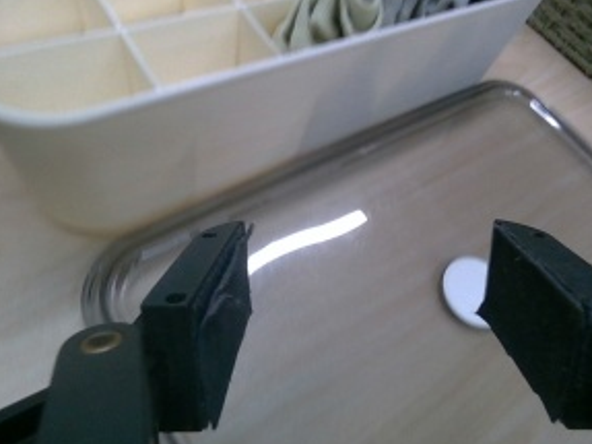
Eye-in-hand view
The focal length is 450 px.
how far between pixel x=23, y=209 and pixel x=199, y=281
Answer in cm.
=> Around 15.4 centimeters
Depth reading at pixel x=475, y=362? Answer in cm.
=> Around 19.5 centimeters
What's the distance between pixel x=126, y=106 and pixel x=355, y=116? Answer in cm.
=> Around 12.6 centimeters
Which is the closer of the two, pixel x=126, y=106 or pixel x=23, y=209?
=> Pixel x=126, y=106
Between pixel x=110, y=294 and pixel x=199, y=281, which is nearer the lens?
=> Pixel x=199, y=281
